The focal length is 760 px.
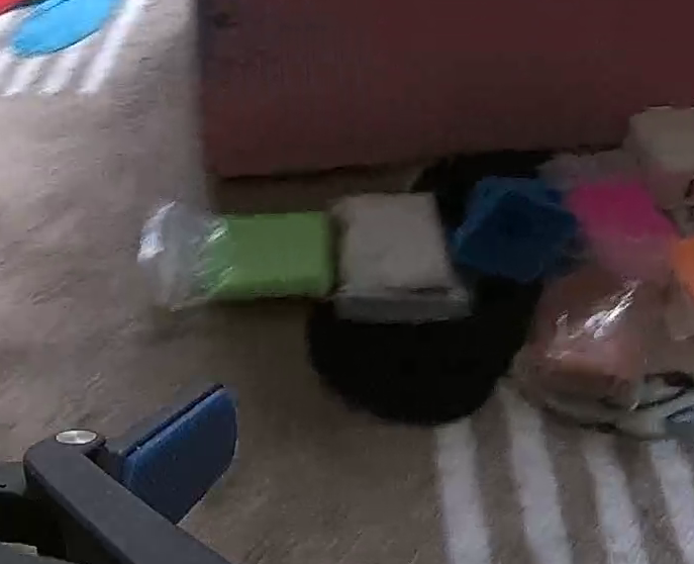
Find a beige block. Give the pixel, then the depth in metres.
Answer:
[684,152], 0.301 metres

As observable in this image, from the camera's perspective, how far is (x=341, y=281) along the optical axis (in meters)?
0.270

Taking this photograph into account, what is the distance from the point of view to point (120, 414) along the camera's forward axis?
24.1cm

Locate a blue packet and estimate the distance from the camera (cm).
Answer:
(517, 227), 26.9 cm

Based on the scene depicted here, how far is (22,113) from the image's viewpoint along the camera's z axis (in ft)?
1.204

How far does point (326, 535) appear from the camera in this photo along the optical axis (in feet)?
0.700

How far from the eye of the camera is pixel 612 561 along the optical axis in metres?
0.203

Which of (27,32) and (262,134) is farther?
(27,32)

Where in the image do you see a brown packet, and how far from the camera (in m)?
(588, 349), 0.239 m

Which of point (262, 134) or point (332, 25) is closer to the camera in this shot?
point (332, 25)

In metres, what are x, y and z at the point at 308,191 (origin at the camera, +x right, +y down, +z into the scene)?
(-0.017, -0.038, 0.320)

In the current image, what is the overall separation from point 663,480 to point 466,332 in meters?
0.086

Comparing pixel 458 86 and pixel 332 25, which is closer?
pixel 332 25

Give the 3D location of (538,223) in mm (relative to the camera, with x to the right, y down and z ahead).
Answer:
(69, -21, 268)

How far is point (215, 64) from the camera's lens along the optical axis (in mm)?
280

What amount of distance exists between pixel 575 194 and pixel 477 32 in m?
0.078

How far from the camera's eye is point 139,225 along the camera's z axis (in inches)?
11.97

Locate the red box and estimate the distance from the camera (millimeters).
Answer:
[492, 51], 291 millimeters

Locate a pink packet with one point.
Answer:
(618, 217)

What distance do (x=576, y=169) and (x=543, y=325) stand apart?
106 millimetres

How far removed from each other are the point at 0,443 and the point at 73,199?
4.84 inches

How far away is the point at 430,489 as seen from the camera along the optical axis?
8.77 inches

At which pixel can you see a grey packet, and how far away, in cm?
[396,258], 27.9 cm
